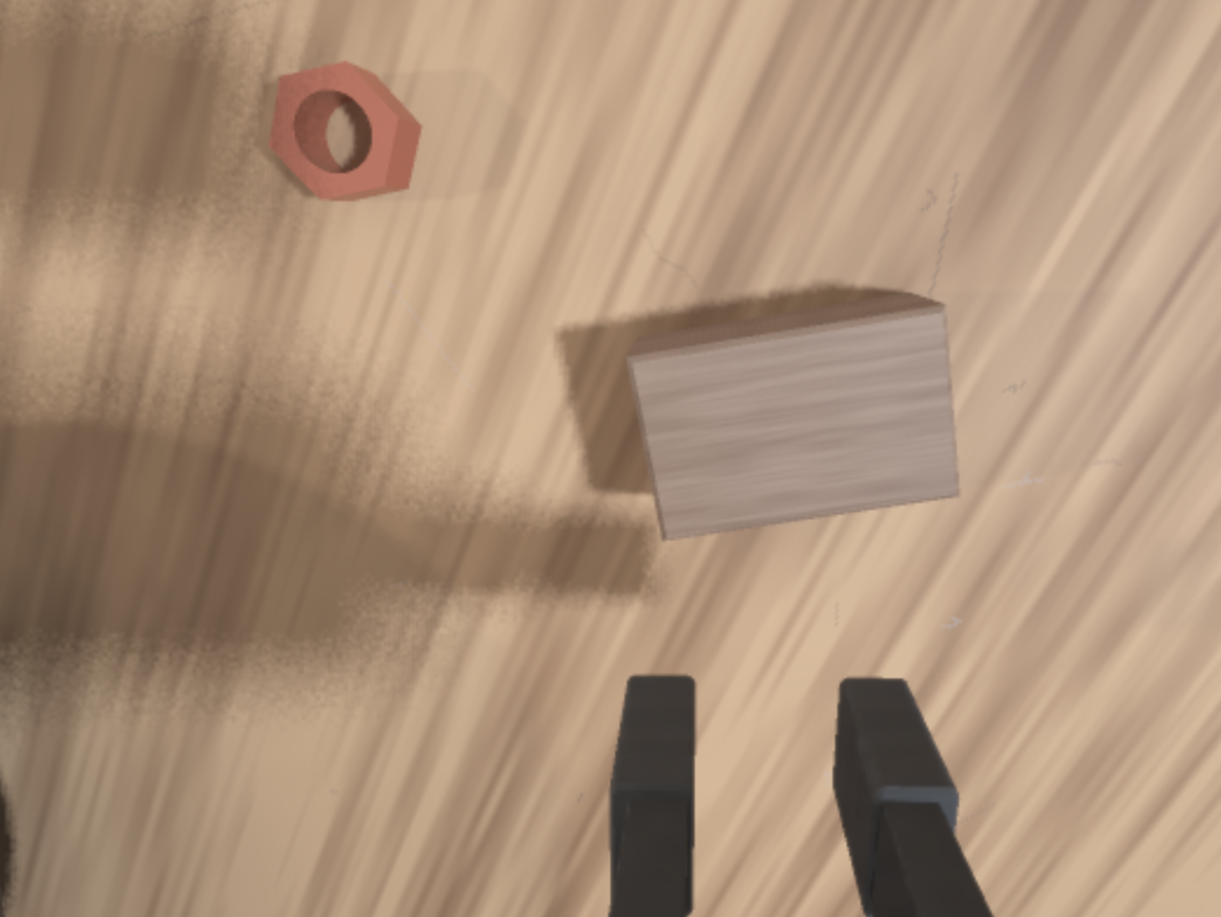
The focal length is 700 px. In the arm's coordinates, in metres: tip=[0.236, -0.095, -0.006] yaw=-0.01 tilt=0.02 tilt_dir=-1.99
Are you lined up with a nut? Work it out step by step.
Nut: pixel (309, 132)
Where the gripper would land: (745, 562)
Offset right in the image ≈ -0.077 m
Offset up in the image ≈ 0.081 m
Image right, in the arm's axes = (cos(yaw), sin(yaw)) = (cos(-0.01), sin(-0.01)) = (1.000, -0.010)
Image up, in the arm's axes = (-sin(yaw), cos(yaw)) = (0.010, 1.000)
Move = offset right × image right + offset up × image up = -0.077 × (1.000, -0.010) + 0.081 × (0.010, 1.000) = (-0.076, 0.082) m
Target = tip + move = (0.236, -0.095) + (-0.076, 0.082) = (0.160, -0.013) m
Length of the move = √((-0.076)² + 0.082²) = 0.112 m
Lined up (within 0.02 m)? 0.112 ≥ 0.02, so no
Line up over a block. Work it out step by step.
Block: pixel (796, 415)
Where the gripper would land: (745, 562)
Offset right in the image ≈ 0.006 m
Offset up in the image ≈ 0.038 m
Image right, in the arm's axes = (cos(yaw), sin(yaw)) = (cos(-0.01), sin(-0.01)) = (1.000, -0.010)
Image up, in the arm's axes = (-sin(yaw), cos(yaw)) = (0.010, 1.000)
Move = offset right × image right + offset up × image up = 0.006 × (1.000, -0.010) + 0.038 × (0.010, 1.000) = (0.006, 0.038) m
Target = tip + move = (0.236, -0.095) + (0.006, 0.038) = (0.242, -0.057) m
Length of the move = √(0.006² + 0.038²) = 0.038 m
Already lined up (within 0.02 m)? 0.038 ≥ 0.02, so no
